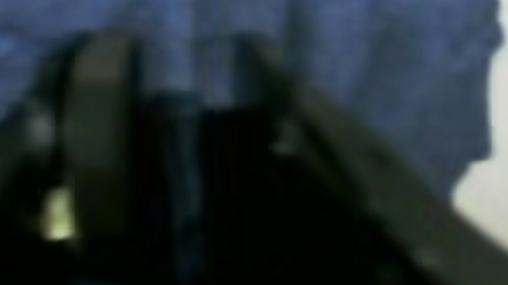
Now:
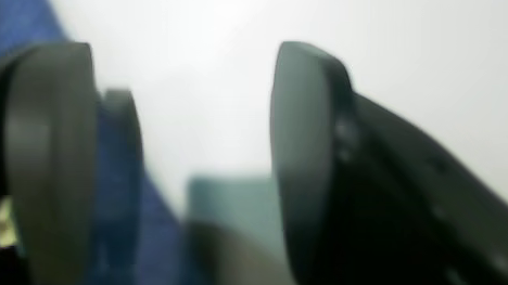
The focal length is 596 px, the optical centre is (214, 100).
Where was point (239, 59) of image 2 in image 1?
out of view
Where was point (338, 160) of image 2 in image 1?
on the gripper
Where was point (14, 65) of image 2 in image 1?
on the gripper
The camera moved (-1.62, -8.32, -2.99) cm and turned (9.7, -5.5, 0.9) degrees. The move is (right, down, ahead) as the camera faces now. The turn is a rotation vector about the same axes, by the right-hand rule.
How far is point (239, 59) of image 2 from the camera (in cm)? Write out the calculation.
In image 1: out of view, so can't triangulate
Depth ≈ 15.0 cm
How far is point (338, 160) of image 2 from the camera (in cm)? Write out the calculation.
In image 1: it moves with the camera, so can't triangulate
Depth ≈ 8.5 cm
